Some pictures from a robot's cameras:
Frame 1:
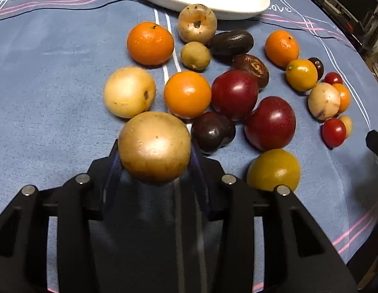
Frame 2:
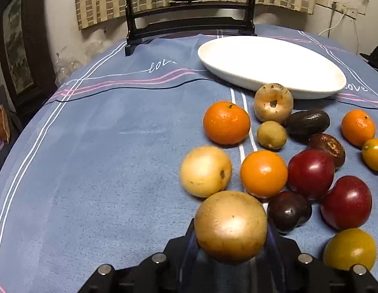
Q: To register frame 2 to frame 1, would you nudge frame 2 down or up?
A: up
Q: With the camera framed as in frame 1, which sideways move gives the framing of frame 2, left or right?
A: left
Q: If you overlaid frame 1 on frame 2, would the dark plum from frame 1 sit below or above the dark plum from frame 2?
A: above
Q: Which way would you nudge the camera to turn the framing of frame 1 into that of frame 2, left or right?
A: left
